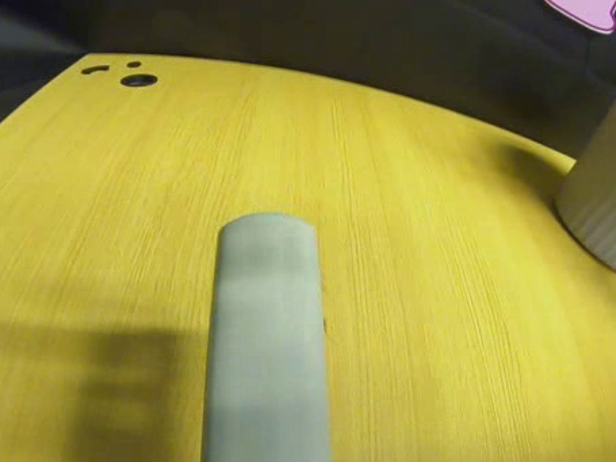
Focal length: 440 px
what is distance of the yellow table at pixel 6,310 to the camera
=> 25.3 centimeters from the camera.
what is distance of the small broom at pixel 264,404 to the camera
=> 10.2 centimeters from the camera.
what is distance of the point at 191,428 to the camera
=> 22.7 centimeters from the camera.
what is distance of the point at 485,88 to the camera
=> 66.4 centimeters from the camera.
what is distance of the point at 321,214 to the camera
=> 40.9 centimeters from the camera.
what is distance of the point at 293,30 to the camera
=> 61.4 centimeters from the camera.
